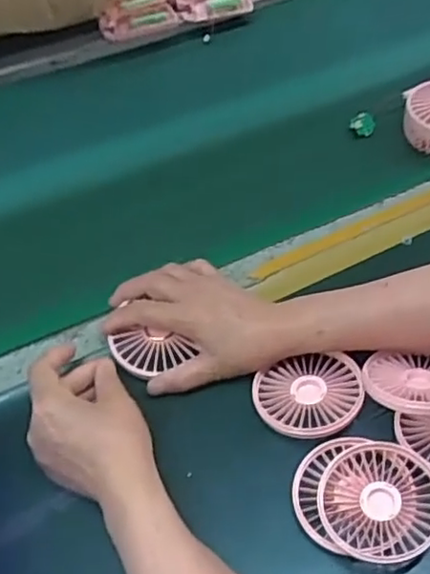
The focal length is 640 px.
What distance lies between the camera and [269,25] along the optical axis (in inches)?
35.53

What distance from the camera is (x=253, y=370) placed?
1.690 feet

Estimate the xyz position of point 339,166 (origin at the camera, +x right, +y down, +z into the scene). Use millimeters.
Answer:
(136, -128, 703)

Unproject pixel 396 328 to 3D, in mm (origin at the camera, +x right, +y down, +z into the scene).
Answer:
(143, 33, 492)

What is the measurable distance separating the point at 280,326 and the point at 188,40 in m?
0.510

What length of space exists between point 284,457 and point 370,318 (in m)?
0.128

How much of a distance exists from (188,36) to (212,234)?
0.329 m

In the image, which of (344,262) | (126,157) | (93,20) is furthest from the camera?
(93,20)

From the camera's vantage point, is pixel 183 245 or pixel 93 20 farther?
pixel 93 20

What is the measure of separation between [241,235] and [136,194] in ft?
0.370

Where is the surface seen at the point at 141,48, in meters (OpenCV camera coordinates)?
(-0.087, -0.294, 0.867)

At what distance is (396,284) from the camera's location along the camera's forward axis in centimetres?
49.5

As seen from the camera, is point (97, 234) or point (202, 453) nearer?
point (202, 453)

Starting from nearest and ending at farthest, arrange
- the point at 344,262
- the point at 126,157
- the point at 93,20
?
the point at 344,262 < the point at 126,157 < the point at 93,20

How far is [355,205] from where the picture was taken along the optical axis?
0.692 metres

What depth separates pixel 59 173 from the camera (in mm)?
747

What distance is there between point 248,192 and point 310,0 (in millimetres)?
384

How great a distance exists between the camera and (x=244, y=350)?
0.506 metres

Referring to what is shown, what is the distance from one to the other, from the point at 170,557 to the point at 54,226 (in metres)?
0.376

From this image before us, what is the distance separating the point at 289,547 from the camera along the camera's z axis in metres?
0.443

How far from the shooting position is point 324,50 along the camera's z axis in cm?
95.1

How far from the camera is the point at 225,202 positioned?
2.250 feet

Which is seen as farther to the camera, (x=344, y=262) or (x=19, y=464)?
(x=344, y=262)
